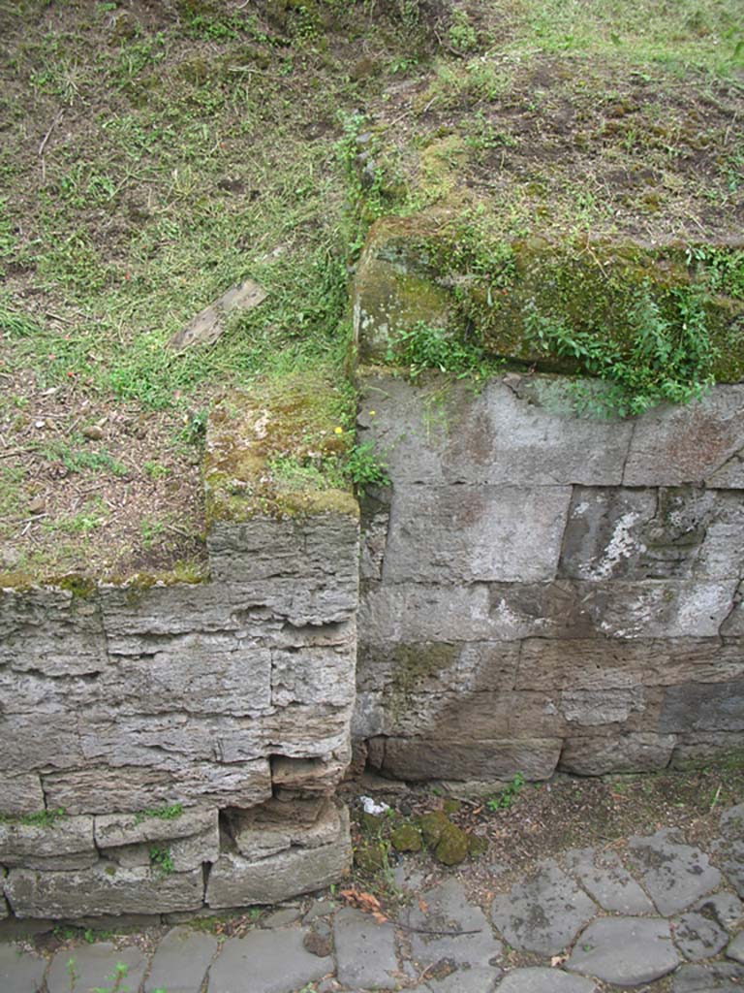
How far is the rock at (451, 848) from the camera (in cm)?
458.6
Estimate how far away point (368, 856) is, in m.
4.493
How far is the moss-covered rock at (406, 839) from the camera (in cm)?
466.0
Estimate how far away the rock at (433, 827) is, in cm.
468.1
